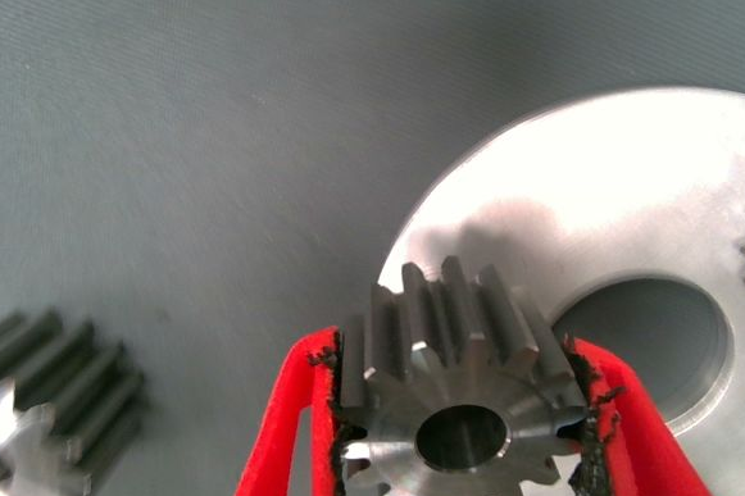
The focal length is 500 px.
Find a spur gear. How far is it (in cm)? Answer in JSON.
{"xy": [459, 388], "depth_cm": 7.6}
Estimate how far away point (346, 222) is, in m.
0.13
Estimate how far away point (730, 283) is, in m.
0.12
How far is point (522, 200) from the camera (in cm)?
11.7
